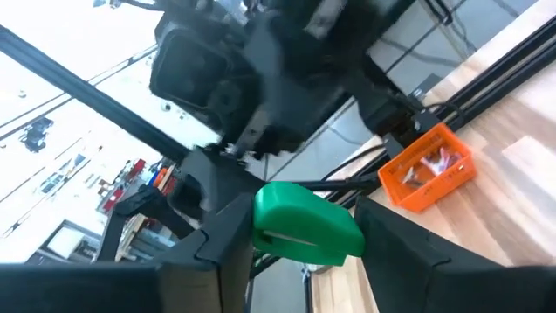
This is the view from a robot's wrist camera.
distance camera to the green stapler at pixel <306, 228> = 0.09 meters
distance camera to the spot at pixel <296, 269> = 0.71 meters
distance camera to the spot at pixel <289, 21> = 0.16 meters
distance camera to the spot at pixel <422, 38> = 2.59 meters
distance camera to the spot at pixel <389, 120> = 0.55 meters
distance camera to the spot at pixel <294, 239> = 0.09 meters
